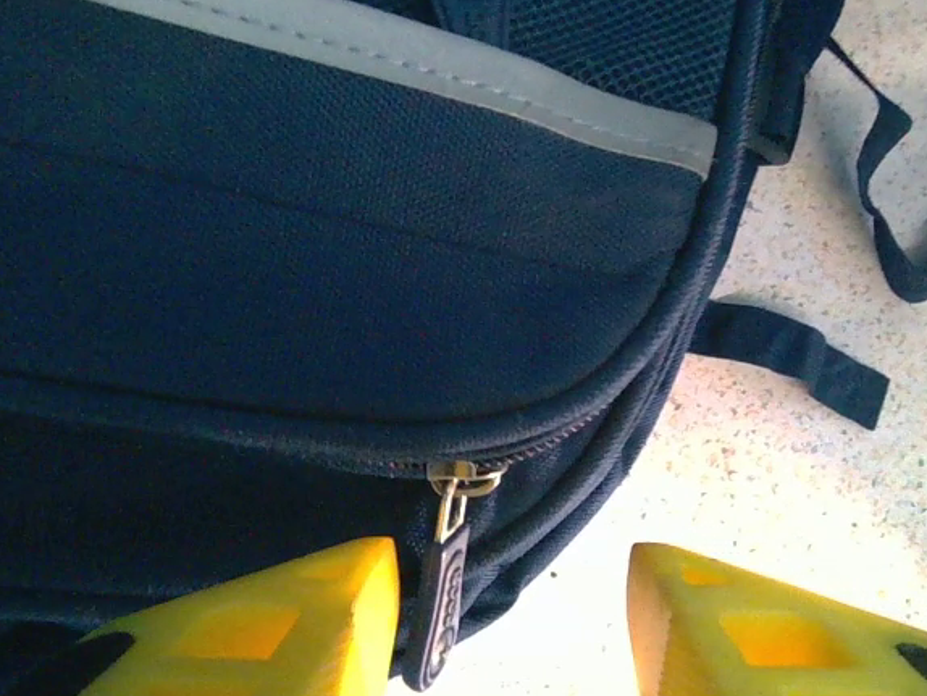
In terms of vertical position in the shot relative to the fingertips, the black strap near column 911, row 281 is further up.
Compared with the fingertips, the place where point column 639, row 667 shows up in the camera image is lower.
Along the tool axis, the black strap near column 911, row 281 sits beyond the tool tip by 19 centimeters.
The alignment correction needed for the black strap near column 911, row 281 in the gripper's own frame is 17 centimeters right and 3 centimeters down.
